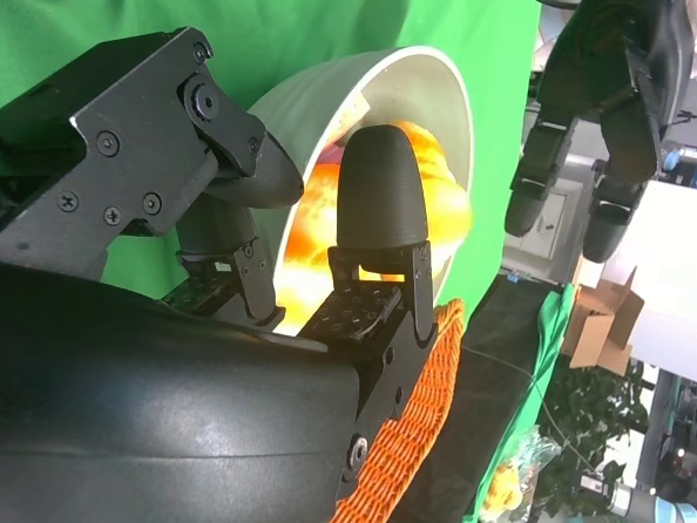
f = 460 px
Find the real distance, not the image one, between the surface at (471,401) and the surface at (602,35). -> Around 37in, point to point.
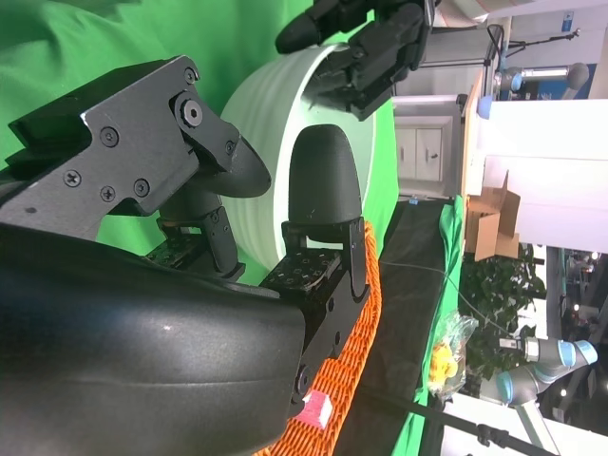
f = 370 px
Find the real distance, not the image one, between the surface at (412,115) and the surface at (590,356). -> Around 63in, point to point.
